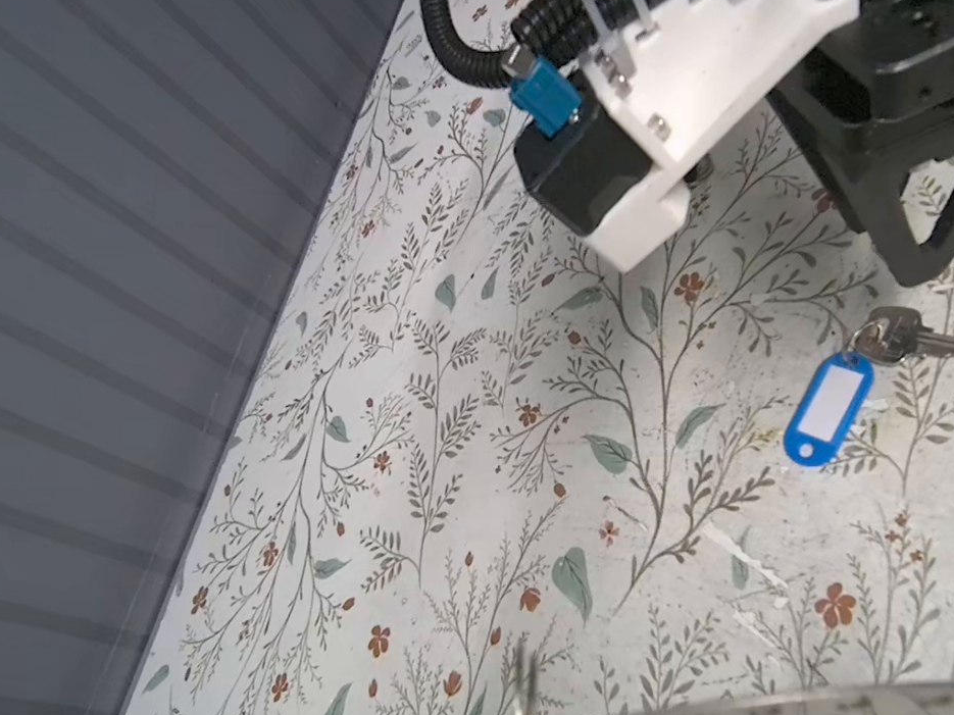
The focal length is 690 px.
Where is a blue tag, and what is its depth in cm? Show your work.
Position in the image: (818, 427)
Edge pixels: (800, 465), (857, 354)
Size in the image = √((857 − 800)² + (465 − 354)²) = 125 px
True size ≈ 4.9 cm
Depth = focal length × true size ÷ size in the image = 690 × 4.9 ÷ 125 = 27.0 cm
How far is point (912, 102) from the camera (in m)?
0.161
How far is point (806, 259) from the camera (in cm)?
31.8
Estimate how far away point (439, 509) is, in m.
0.393
